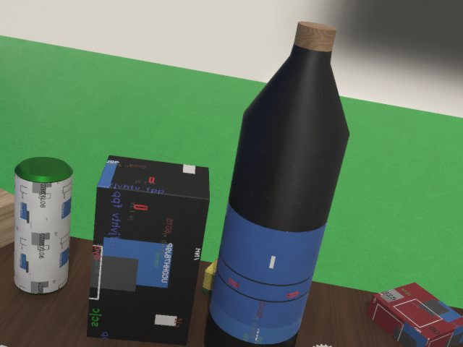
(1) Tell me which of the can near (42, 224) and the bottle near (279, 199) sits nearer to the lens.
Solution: bottle
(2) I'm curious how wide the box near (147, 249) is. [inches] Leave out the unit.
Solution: 3.7
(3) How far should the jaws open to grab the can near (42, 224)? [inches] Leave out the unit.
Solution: 2.0
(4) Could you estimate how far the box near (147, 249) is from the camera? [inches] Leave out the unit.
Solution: 19.1
